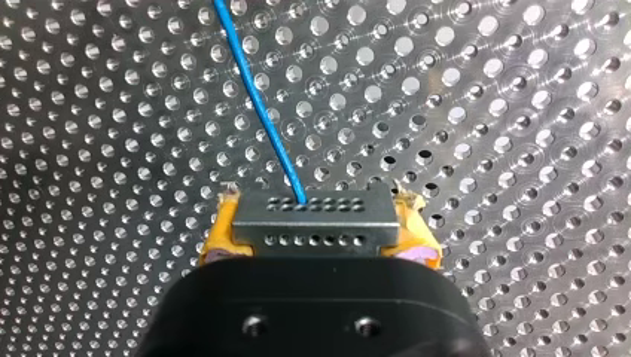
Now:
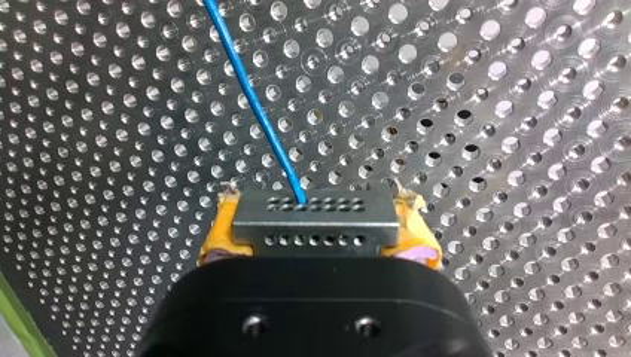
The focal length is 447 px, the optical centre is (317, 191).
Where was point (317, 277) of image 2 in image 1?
on the gripper
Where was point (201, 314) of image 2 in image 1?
on the gripper
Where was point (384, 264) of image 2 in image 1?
on the gripper
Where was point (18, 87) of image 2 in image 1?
out of view
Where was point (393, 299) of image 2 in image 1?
on the gripper
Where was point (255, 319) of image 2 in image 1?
on the gripper
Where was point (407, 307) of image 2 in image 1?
on the gripper
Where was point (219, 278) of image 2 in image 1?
on the gripper
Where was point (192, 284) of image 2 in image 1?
on the gripper
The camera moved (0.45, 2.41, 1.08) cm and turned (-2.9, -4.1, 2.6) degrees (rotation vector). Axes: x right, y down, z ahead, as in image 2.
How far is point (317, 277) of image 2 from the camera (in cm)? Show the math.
Match in image 1: it moves with the camera, so can't triangulate
Depth by eye: about 8.6 cm
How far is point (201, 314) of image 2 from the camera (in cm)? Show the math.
Match in image 1: it moves with the camera, so can't triangulate
Depth by eye: about 7.8 cm
